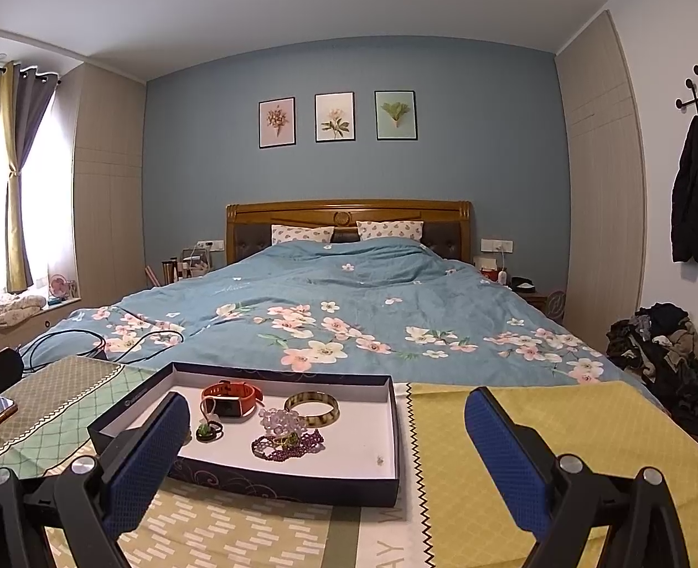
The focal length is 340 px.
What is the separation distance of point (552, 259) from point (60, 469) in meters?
2.859

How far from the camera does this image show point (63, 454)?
225mm

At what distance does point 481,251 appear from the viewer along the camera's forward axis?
2386 mm

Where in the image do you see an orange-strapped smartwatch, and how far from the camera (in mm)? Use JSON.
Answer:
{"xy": [232, 399], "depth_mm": 346}

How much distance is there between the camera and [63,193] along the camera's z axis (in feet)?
6.025

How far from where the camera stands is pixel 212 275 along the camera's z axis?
1.707 metres

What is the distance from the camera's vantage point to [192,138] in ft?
8.235

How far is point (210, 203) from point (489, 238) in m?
2.208

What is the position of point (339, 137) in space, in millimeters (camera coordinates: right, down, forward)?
(-61, -1091, 2377)

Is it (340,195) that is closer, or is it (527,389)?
(527,389)

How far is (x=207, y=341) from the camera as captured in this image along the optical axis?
2.306 ft

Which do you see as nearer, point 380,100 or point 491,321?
point 491,321

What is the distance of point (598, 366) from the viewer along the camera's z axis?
0.624m

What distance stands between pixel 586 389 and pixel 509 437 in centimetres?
43.0

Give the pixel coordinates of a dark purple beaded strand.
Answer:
[288, 444]

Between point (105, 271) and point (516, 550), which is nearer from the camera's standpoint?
point (516, 550)

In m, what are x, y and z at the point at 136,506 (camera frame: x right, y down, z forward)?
(-0.053, 0.056, 0.060)

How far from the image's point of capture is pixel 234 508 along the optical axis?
0.218 meters

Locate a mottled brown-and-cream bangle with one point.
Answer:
[313, 408]

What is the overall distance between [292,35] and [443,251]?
203.7 centimetres
